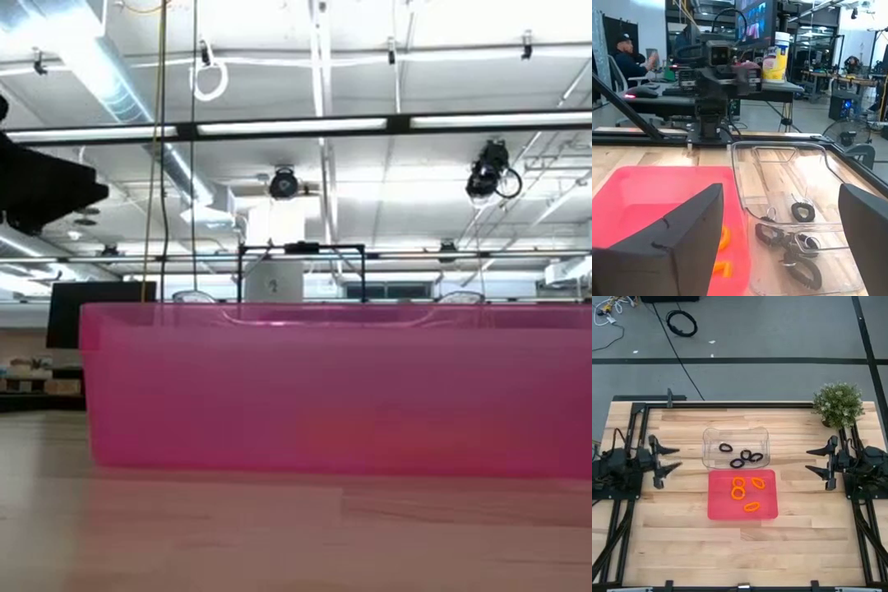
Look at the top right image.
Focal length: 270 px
<question>Side of the red tray near (621, 205) with respect to the end effector: left or right?</question>
<answer>Left</answer>
<question>If the gripper were to line up with the black keychains near (790, 238), would it shift left or right?</question>
<answer>Right</answer>
<question>Need the vertical delta between the gripper's pointing axis and the black keychains near (790, 238) in gripper coordinates. A rough figure will do.</question>
<answer>Down by 21 cm</answer>
<question>Up or down, going by the wrist camera, to point the end effector at the red tray near (621, 205)?</question>
<answer>Down</answer>
